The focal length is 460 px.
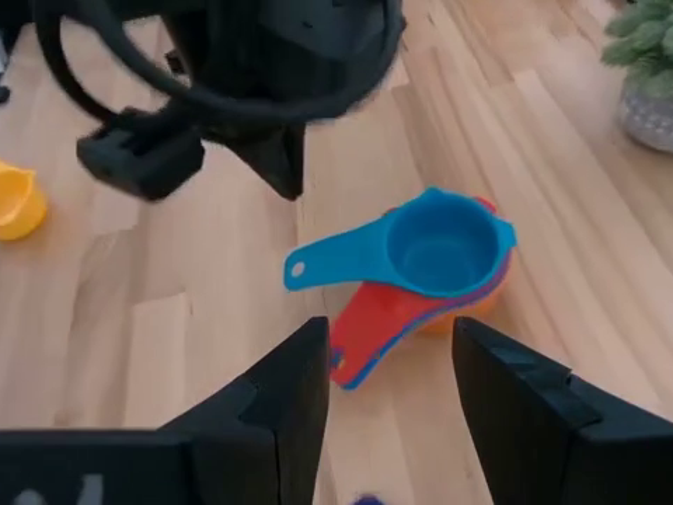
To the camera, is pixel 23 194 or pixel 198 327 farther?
pixel 23 194

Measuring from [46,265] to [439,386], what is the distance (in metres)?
0.34

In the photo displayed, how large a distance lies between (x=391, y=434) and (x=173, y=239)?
24.1cm

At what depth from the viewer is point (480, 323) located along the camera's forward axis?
0.10 metres

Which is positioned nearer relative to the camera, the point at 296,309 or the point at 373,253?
the point at 373,253

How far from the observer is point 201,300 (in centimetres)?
35.3

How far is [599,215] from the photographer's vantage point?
0.34m

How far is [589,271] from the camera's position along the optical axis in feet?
1.04

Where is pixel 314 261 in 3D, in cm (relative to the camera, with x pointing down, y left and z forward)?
(0.6, 1.3, 28.9)

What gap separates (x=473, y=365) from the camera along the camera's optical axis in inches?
3.55

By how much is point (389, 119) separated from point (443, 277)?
7.86 inches

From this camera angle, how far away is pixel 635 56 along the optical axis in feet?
1.03

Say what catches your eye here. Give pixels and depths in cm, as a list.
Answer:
- blue measuring cup (435, 253): 30.1 cm

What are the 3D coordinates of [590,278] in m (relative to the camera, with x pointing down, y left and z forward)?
(0.018, -0.181, 0.313)

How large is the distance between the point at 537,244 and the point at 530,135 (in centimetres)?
11.6

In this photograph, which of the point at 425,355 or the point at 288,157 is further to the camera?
the point at 425,355

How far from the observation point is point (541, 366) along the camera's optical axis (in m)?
0.08

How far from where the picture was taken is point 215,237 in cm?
38.6
